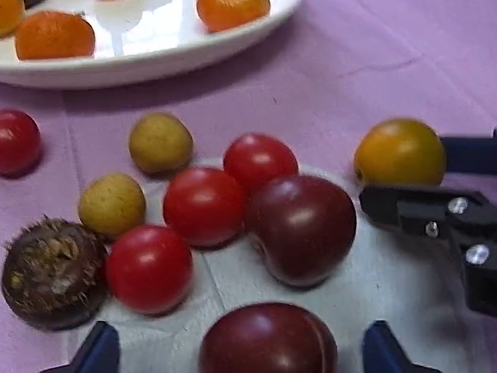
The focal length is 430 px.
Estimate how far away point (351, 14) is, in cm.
28.9
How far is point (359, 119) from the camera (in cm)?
21.6
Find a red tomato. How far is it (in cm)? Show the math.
Position in the image: (148, 267)
Edge pixels: (135, 311), (163, 227)
Size in pixels = √((163 − 135)² + (311 − 227)²) = 89 px
Real size ≈ 2.9 cm
Depth = focal length × real size ÷ size in pixels = 430 × 2.9 ÷ 89 = 14.0 cm
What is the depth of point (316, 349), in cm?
10.9
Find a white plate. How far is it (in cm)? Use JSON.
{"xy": [152, 33], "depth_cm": 24.5}
